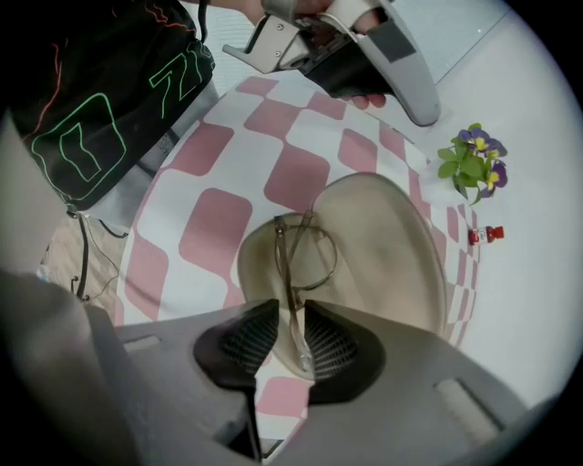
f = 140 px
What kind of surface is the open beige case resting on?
It is resting on a table covered with a pink and white checked cloth.
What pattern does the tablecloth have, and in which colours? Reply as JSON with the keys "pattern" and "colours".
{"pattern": "checked", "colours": ["pink", "white"]}
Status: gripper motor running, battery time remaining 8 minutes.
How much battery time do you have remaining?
I have 8 minutes of battery time remaining.
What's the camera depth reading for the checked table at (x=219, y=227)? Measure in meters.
0.152
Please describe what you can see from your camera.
Your gripper's jaws are positioned over a pair of glasses and an open beige case on a checked tablecloth. Purple and yellow flowers with green leaves and a small red item are to the right. Near the top, a hand is by another gripper-like device, and there is black fabric with green and red line markings on the left.
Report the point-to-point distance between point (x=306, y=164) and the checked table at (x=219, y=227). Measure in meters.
0.144
